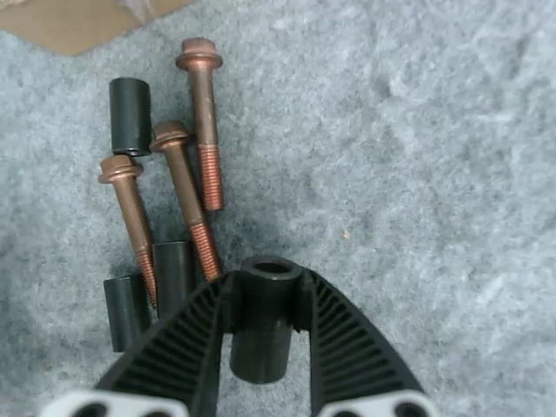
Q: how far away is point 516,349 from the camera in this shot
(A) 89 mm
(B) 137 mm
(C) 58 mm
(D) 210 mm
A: B
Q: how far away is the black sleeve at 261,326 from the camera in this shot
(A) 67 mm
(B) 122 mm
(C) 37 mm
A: B
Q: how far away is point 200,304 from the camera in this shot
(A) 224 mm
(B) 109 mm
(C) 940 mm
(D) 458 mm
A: B
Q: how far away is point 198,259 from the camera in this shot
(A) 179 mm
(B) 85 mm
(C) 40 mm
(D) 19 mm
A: A
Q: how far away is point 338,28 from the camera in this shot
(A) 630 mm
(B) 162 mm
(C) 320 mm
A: B
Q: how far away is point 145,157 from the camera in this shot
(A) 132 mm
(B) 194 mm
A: B
